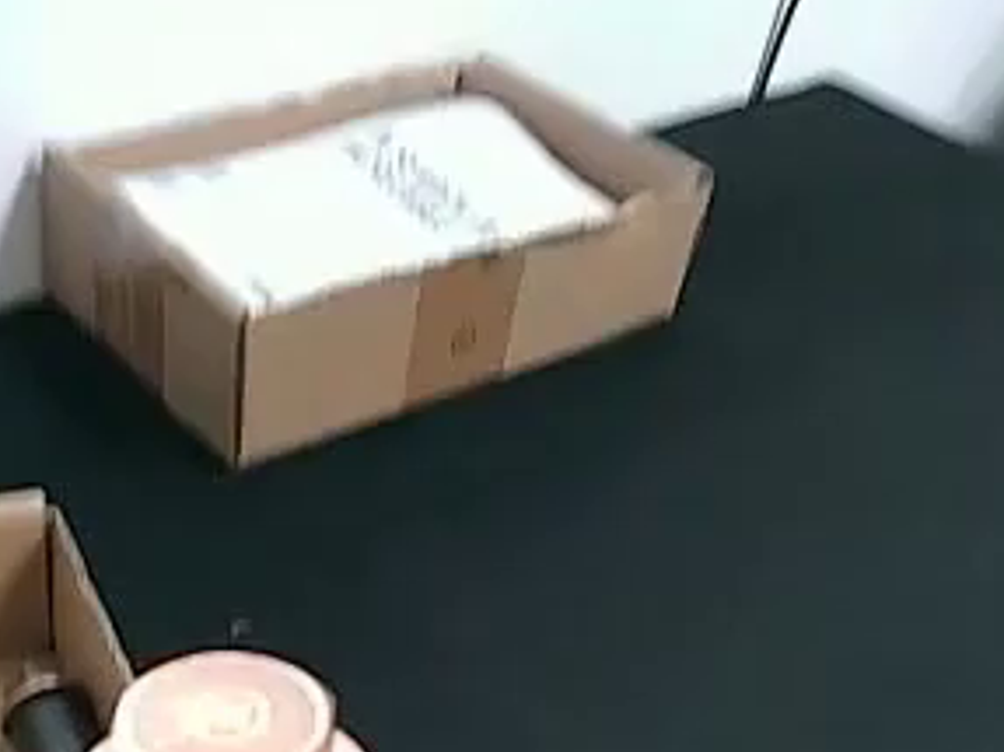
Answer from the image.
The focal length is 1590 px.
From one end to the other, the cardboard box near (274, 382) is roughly 8.3 inches.
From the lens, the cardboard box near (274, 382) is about 17.6 inches away.
